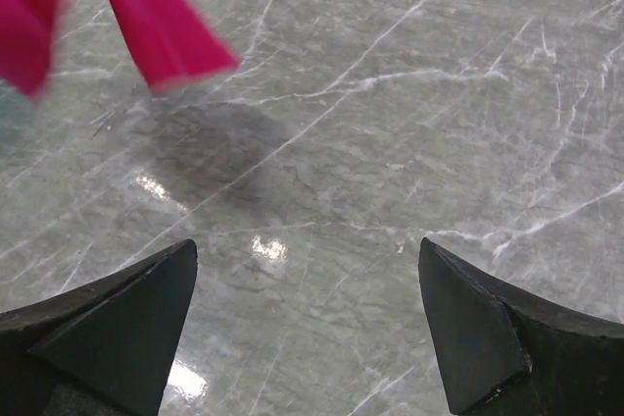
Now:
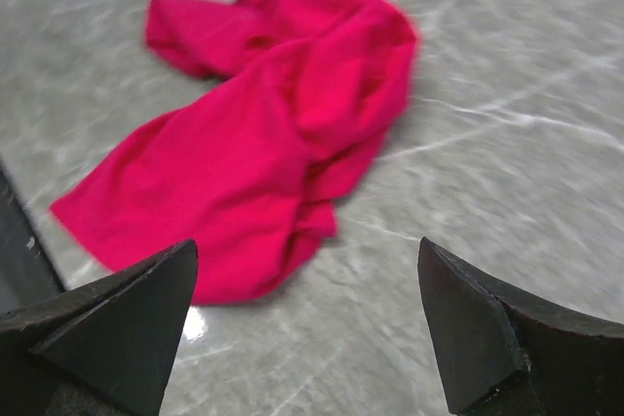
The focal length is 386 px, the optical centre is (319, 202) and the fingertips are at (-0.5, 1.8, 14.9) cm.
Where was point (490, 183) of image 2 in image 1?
[357, 149]
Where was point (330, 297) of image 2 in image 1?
[255, 305]
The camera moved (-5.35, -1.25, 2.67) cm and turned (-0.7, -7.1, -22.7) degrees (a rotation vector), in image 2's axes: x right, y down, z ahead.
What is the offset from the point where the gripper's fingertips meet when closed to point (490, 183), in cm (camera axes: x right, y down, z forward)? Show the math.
In image 1: (357, 149)
Lens distortion: small
Corrected for the turn = (357, 149) rotated by (0.7, 7.1, 22.7) degrees = (424, 172)
Parallax in x = 424 - 490 = -66 px
Pixels from centre = 424 - 319 = 105 px
Depth = (focal length · move right - pixels from centre · move ahead) / parallax = (386 · (-5.35) - 105 · 2.67) / (-66) = (-2065.1 - 280.35) / (-66) = -2345.45 / (-66) = 35.5 cm
Right of the camera = (x - centre x) · depth / focal length = (490 - 319) · 35.5 / 386 = 15.7 cm
Down from the camera = (y - centre y) · depth / focal length = (183 - 202) · 35.5 / 386 = -1.7 cm
From the fingertips = (right, down, depth) - fingertips = (15.7, -1.7, 35.5) - (-0.5, 1.8, 14.9) = (16.2, -3.5, 20.6) cm
Between the fingers? no
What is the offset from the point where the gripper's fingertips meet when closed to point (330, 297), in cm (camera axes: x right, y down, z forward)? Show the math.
In image 1: (255, 305)
Lens distortion: small
Corrected for the turn = (255, 305) rotated by (0.7, 7.1, 22.7) degrees = (269, 276)
Parallax in x = 269 - 330 = -61 px
Pixels from centre = 269 - 319 = -50 px
Depth = (focal length · move right - pixels from centre · move ahead) / parallax = (386 · (-5.35) - (-50) · 2.67) / (-61) = (-2065.1 - (-133.5)) / (-61) = -1931.6 / (-61) = 31.7 cm
Right of the camera = (x - centre x) · depth / focal length = (330 - 319) · 31.7 / 386 = 0.9 cm
Down from the camera = (y - centre y) · depth / focal length = (297 - 202) · 31.7 / 386 = 7.8 cm
From the fingertips = (right, down, depth) - fingertips = (0.9, 7.8, 31.7) - (-0.5, 1.8, 14.9) = (1.4, 6.0, 16.8) cm
Between the fingers? no
